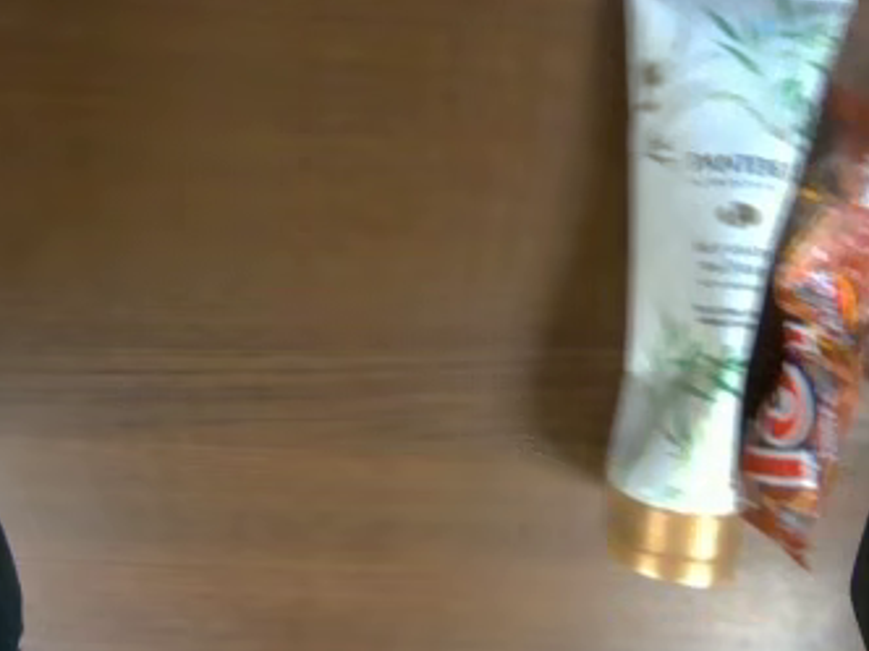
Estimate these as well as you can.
[request] What does the arm have to do, in the gripper's frame, to bring its fingertips to the tube at <734, 35> (mm)? Positive means right and down and forward.
[reply] +99, -14, +221
